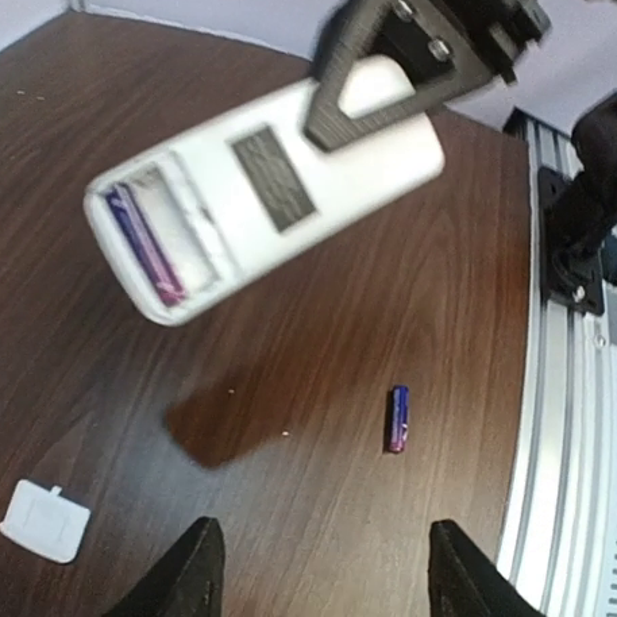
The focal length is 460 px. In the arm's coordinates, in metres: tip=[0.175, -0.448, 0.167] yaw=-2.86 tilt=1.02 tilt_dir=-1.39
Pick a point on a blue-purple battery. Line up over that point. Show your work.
Blue-purple battery: pixel (397, 435)
Where the gripper would land: (277, 559)
Gap right in the image ≈ 0.070 m
Gap up in the image ≈ 0.076 m
Image right, in the arm's axes = (cos(yaw), sin(yaw)) = (cos(-2.86), sin(-2.86)) = (-0.961, -0.278)
Image up, in the arm's axes = (-sin(yaw), cos(yaw)) = (0.278, -0.961)
Move = gap right · image right + gap up · image up = 0.070 · (-0.961, -0.278) + 0.076 · (0.278, -0.961) = (-0.046, -0.092) m
Target = tip + move = (0.175, -0.448) + (-0.046, -0.092) = (0.129, -0.540) m
Distance to move = √((-0.046)² + (-0.092)²) = 0.103 m
Lined up to begin with (within 0.02 m)? 0.103 ≥ 0.02, so no
